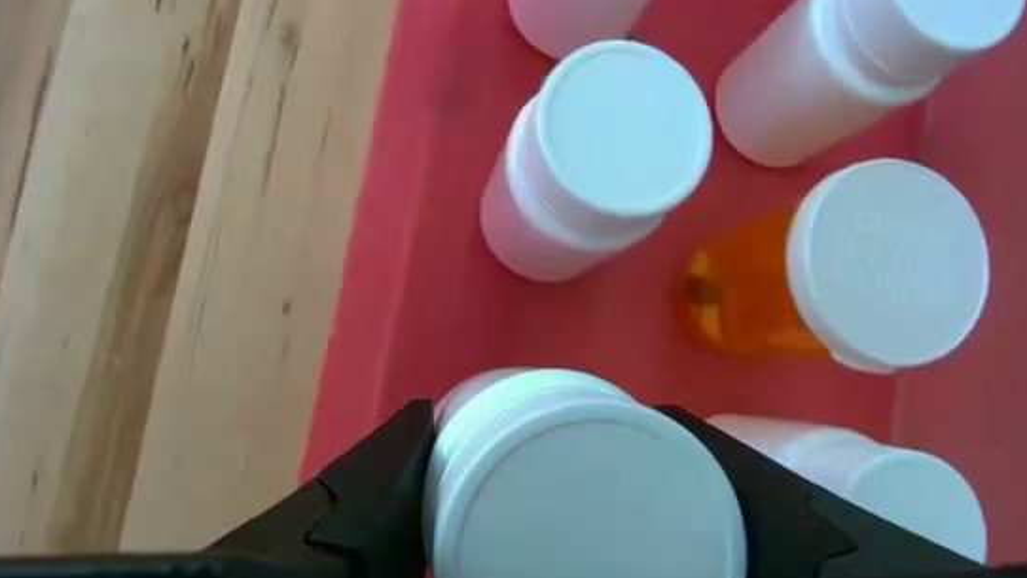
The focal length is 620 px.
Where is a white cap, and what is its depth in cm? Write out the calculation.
Location: (887, 243)
Opposite edges: (862, 163), (913, 365)
Apparent size = √((913 − 862)² + (365 − 163)²) = 208 px
Real size ≈ 4.5 cm
Depth = focal length × real size ÷ apparent size = 620 × 4.5 ÷ 208 = 13.4 cm
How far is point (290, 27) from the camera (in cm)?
18.1
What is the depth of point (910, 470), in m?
0.12
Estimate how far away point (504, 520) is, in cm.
6.5
